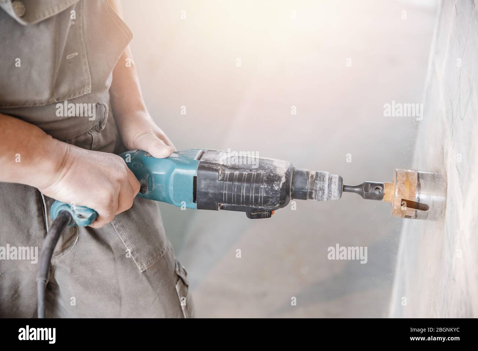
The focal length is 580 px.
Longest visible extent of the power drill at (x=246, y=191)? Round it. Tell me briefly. close to 53 centimetres
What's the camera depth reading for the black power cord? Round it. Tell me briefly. About 70 centimetres from the camera.
